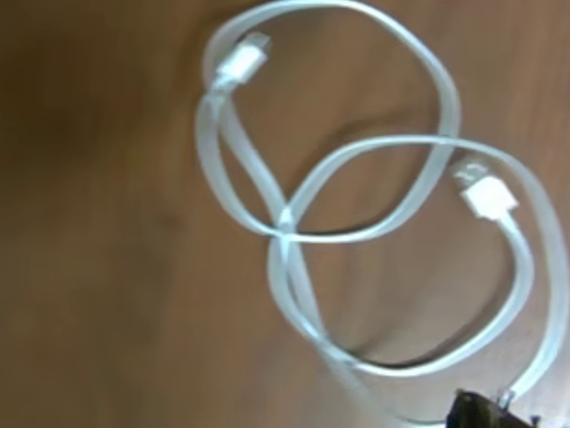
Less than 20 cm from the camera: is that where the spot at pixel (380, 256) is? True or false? False
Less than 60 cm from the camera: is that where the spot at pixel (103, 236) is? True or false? True
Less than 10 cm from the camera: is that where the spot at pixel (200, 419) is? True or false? False
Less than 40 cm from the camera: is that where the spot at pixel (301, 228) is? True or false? True
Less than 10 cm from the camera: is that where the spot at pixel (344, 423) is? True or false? False
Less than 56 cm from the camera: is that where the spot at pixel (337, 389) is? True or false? True
